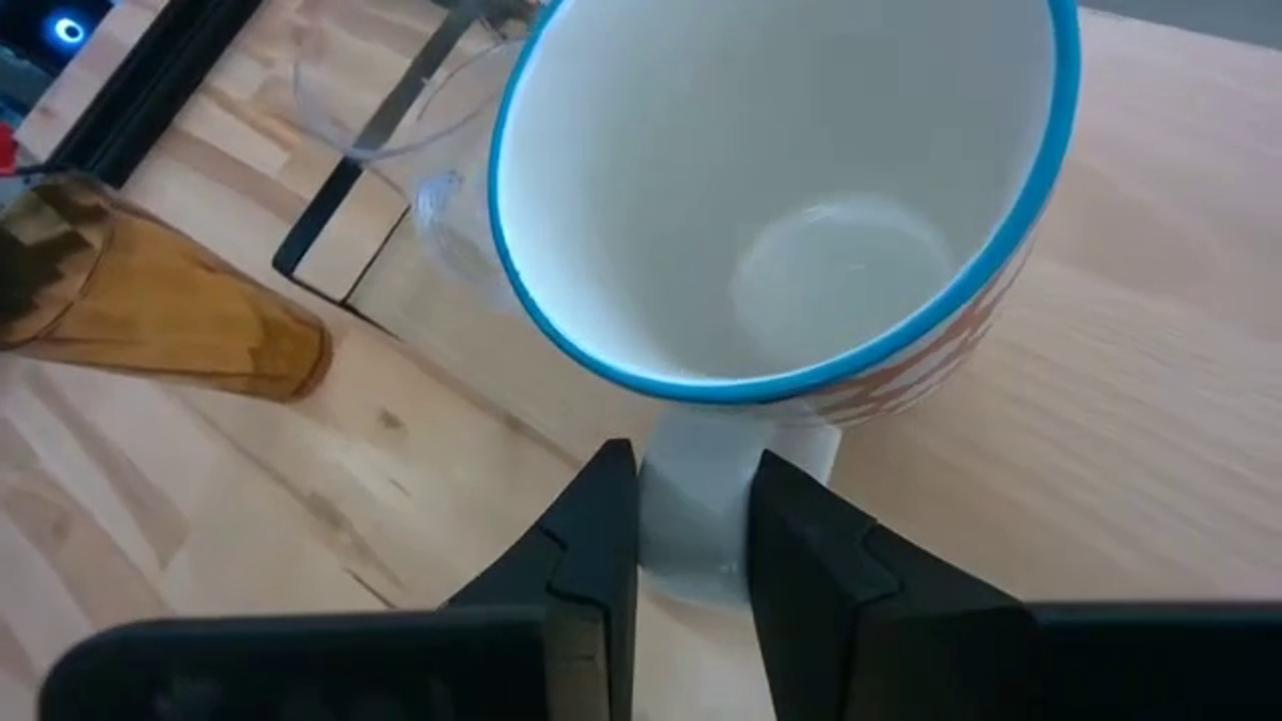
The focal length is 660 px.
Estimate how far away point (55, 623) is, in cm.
42.9
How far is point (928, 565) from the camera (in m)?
0.067
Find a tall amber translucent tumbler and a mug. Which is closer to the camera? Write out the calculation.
Tall amber translucent tumbler: pixel (127, 301), depth ≈ 29.5 cm
Mug: pixel (776, 163), depth ≈ 13.2 cm
Compare the depths: 13.2 < 29.5
Closer: mug
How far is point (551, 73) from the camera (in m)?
0.114
